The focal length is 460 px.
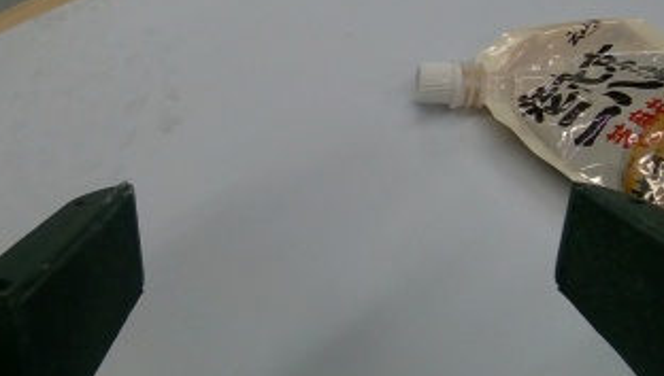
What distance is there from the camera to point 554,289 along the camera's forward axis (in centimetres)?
15.4

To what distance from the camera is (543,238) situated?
165 mm

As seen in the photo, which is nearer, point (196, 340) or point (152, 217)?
point (196, 340)

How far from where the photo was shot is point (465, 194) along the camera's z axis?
0.589 ft

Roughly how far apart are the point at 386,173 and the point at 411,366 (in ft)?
0.251

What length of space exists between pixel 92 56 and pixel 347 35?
15.9 centimetres

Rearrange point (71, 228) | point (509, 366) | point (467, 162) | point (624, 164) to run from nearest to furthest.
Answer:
point (71, 228), point (509, 366), point (624, 164), point (467, 162)

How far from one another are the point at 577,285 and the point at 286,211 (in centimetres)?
11.5

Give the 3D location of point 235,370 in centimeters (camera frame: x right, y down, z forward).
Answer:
(-3.2, 6.0, 15.1)

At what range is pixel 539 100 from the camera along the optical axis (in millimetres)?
190

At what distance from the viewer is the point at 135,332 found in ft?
0.535

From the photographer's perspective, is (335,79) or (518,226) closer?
(518,226)

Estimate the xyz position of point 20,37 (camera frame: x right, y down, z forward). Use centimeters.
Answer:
(-21.7, -10.5, 30.2)

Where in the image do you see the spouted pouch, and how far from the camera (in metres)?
(613, 103), 0.177 metres

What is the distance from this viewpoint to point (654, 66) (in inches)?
7.61

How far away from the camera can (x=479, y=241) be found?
167 millimetres

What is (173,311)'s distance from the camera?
0.545 feet

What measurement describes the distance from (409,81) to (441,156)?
4.8 centimetres
